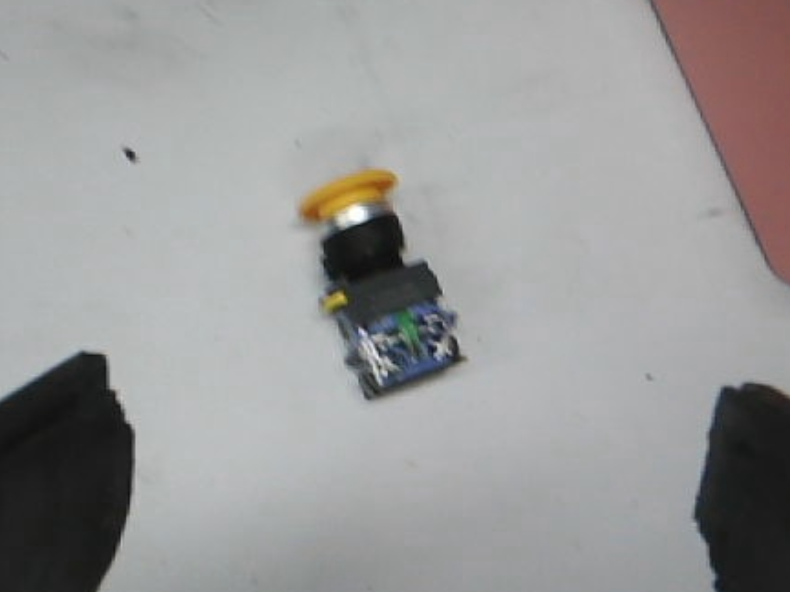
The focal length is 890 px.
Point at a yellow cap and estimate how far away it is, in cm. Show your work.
Pixel: (370, 185)
Endpoints: (301, 210), (396, 177)
Apparent size = sqrt((396 - 301)^2 + (210 - 177)^2) = 101 px
True size ≈ 3.6 cm
Distance = focal length * true size / apparent size = 890 * 3.6 / 101 = 31.7 cm
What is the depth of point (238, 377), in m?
0.311
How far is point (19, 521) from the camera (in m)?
0.081
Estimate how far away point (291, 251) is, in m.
0.332
